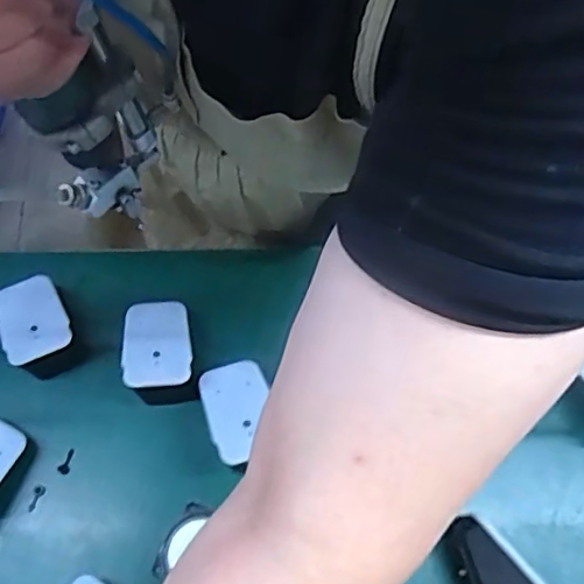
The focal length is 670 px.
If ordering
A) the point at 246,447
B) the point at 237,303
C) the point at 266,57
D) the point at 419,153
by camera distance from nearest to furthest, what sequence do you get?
the point at 419,153
the point at 266,57
the point at 246,447
the point at 237,303

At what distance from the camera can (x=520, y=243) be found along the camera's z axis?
180mm

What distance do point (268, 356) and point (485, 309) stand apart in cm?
29.9

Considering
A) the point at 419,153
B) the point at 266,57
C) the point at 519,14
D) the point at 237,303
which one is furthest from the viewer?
the point at 237,303

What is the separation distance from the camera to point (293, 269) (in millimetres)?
502

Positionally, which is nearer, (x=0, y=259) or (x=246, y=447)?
(x=246, y=447)

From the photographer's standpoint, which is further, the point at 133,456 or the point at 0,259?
the point at 0,259

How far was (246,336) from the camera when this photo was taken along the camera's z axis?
0.490 metres

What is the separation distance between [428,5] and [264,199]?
295 millimetres

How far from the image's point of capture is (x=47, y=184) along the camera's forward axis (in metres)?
1.309

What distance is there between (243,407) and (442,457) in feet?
0.801

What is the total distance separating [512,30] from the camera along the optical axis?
0.510 feet

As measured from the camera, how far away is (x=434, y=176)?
180mm

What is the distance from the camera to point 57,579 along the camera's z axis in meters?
0.420

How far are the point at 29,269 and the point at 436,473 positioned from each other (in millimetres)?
389

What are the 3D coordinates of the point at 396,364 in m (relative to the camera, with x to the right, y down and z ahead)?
(0.030, 0.021, 0.204)

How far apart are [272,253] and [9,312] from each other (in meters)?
0.196

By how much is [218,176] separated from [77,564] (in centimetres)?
27.0

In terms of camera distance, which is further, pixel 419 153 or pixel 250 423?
pixel 250 423

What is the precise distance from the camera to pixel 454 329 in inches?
7.72

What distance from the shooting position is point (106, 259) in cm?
51.2

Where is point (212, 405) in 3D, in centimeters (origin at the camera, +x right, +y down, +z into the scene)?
(-5.4, 7.5, 44.6)

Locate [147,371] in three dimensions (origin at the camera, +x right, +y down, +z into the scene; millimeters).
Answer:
(-97, 52, 438)
